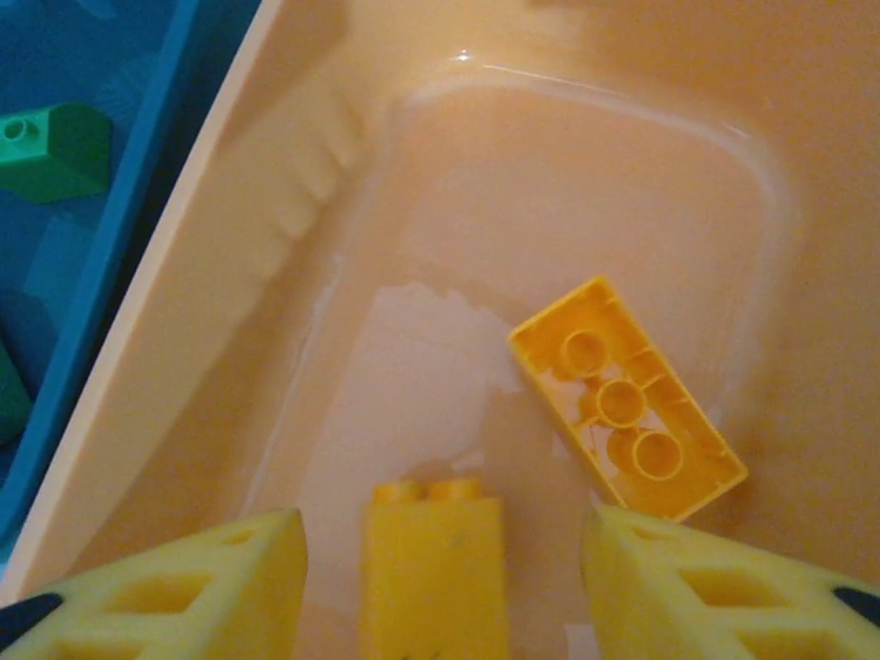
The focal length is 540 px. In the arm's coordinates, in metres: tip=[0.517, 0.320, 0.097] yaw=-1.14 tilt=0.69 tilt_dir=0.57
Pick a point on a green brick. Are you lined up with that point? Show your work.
Green brick: pixel (52, 147)
Spot straight below the gripper: (462, 509)
Offset right in the picture ≈ -0.136 m
Offset up in the picture ≈ 0.114 m
Picture right, in the arm's axes = (cos(yaw), sin(yaw)) = (cos(-1.14), sin(-1.14)) = (0.418, -0.909)
Picture up, in the arm's axes = (-sin(yaw), cos(yaw)) = (0.909, 0.418)
Move = offset right × picture right + offset up × picture up = -0.136 × (0.418, -0.909) + 0.114 × (0.909, 0.418) = (0.047, 0.171) m
Target = tip + move = (0.517, 0.320) + (0.047, 0.171) = (0.564, 0.491) m
Distance to move = √(0.047² + 0.171²) = 0.177 m
Lined up (within 0.02 m)? 0.177 ≥ 0.02, so no
